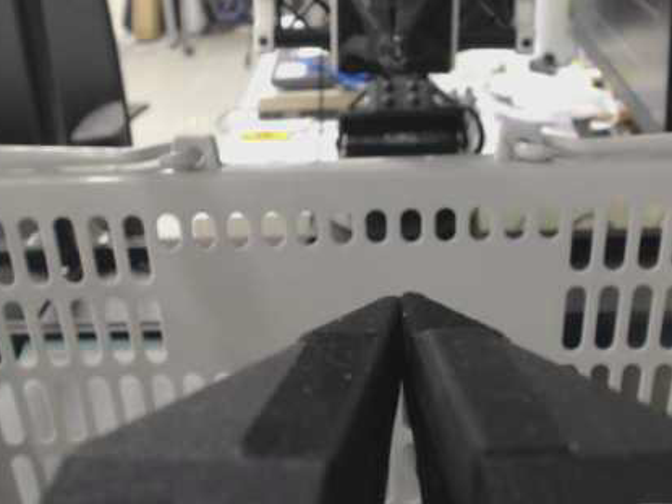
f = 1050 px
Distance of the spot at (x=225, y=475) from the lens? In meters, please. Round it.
0.08
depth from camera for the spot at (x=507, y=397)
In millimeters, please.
101
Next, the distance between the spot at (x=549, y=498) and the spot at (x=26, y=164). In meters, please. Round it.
0.43
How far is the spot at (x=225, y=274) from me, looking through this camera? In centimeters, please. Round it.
49
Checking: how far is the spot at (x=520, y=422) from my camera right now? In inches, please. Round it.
4
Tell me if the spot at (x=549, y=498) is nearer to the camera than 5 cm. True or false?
False
